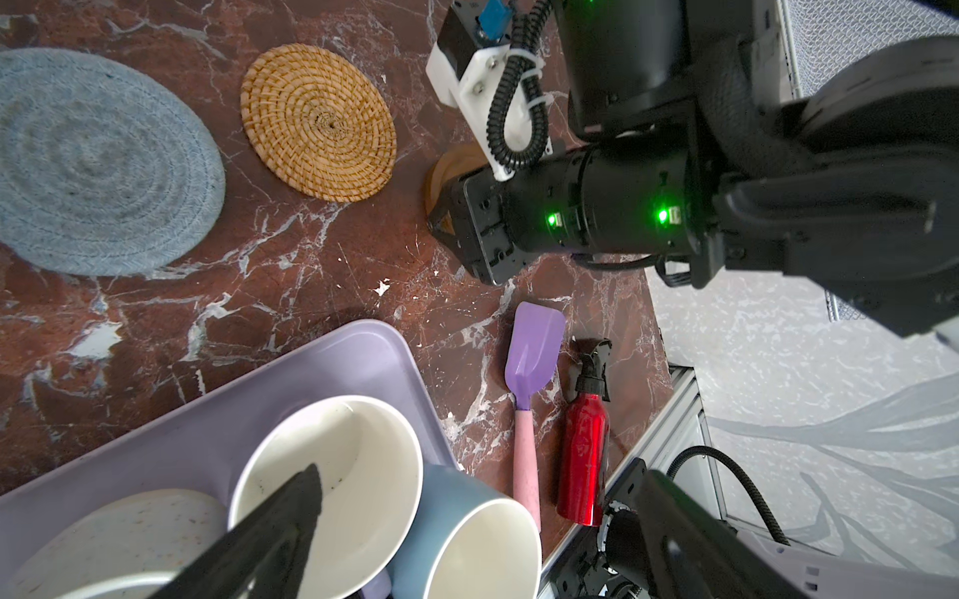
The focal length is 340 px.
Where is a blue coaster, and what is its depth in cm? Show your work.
Position in the image: (99, 161)
Edge pixels: (112, 60), (112, 275)
Apparent size = 275 − 60 = 215 px
Real size ≈ 10.9 cm
Depth = focal length × real size / apparent size = 340 × 10.9 / 215 = 17.2 cm
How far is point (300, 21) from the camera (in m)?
0.247
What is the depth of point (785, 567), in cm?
25.2
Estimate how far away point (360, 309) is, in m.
0.259
